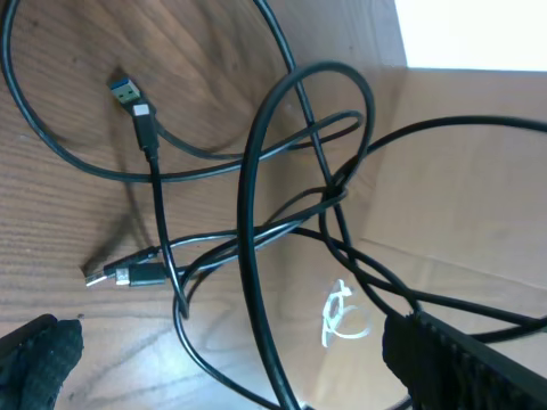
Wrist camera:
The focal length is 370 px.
the connector at pixel <128, 92> up/down offset (gripper frame) = up by 4 cm
sideways move to the connector at pixel <128, 92> = left by 6 cm
remaining TCP advance to the connector at pixel <128, 92> = 15 cm
